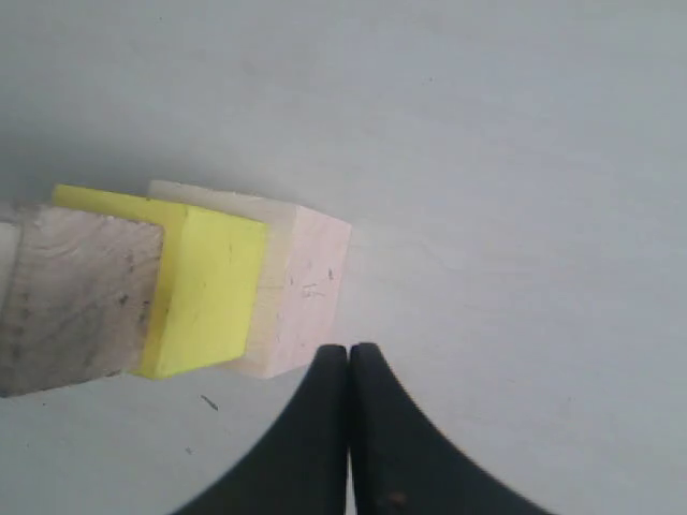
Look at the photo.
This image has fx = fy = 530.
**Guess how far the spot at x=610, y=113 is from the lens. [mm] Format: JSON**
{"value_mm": 264}

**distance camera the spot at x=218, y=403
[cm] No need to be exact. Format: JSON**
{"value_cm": 32}

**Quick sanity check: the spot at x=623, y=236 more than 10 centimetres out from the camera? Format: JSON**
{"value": true}

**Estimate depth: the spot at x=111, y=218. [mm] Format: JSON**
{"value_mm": 156}

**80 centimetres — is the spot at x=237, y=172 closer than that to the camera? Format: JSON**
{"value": true}

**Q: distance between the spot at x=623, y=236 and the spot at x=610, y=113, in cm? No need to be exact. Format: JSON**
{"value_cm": 6}

